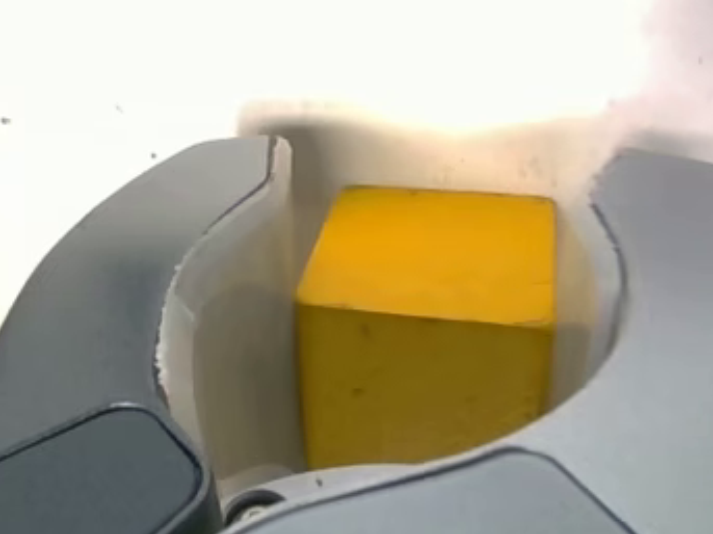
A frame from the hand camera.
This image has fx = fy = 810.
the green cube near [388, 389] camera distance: not in this picture
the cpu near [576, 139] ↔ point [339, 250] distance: cpu not visible
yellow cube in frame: true
